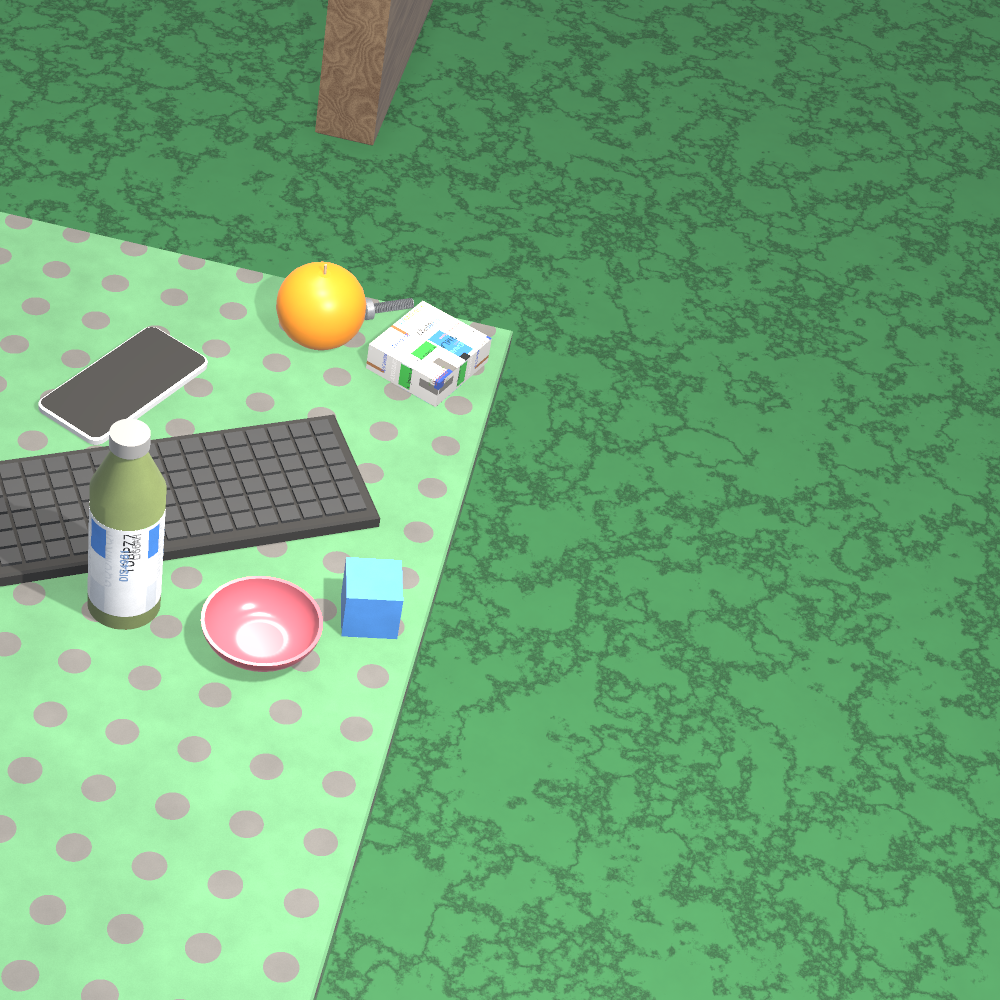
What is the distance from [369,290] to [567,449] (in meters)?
0.419

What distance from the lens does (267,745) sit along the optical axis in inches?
65.99

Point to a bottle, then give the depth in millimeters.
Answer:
(126, 531), 1663 millimeters

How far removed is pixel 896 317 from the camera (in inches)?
135.11

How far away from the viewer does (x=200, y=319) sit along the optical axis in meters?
2.016

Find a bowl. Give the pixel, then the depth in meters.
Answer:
(261, 623), 1.758 meters

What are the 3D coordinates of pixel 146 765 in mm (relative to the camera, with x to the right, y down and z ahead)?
(-261, 196, 1647)

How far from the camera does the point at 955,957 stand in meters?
2.577

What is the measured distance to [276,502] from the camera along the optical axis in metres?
1.838

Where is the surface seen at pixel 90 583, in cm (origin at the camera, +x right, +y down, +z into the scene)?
(-31.6, 6.4, 172.3)

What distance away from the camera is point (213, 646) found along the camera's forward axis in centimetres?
170.4

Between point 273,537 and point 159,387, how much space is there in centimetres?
20.2

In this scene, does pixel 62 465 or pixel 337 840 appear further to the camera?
pixel 62 465

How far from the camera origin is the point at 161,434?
1902 millimetres

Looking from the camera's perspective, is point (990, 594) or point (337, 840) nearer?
point (337, 840)

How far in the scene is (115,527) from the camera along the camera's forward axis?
5.449 feet

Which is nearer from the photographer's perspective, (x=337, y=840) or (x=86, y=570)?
(x=337, y=840)

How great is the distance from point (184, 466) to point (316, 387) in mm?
171

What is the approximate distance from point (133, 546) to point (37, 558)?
0.395 feet
